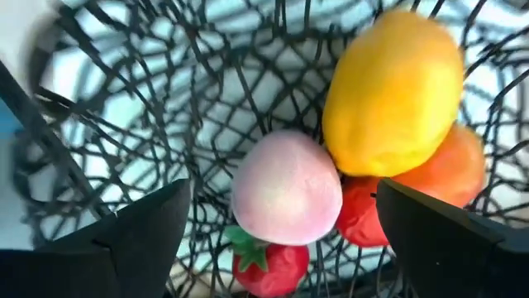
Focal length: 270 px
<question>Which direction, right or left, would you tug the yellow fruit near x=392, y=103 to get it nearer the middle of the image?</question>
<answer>left</answer>
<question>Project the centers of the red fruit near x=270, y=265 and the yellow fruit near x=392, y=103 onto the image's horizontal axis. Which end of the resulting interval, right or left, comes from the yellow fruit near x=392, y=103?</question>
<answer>right</answer>
